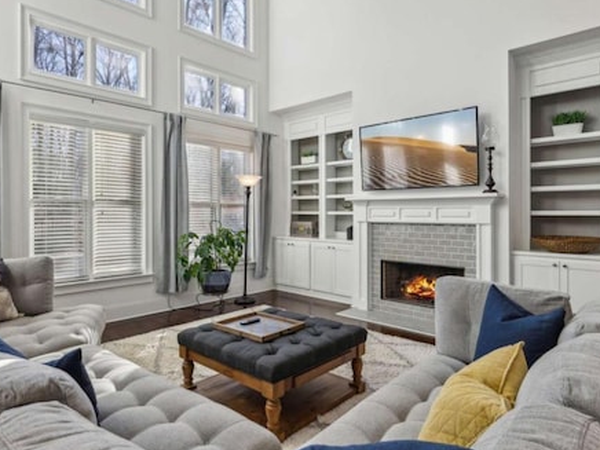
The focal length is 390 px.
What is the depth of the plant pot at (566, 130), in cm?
366.6
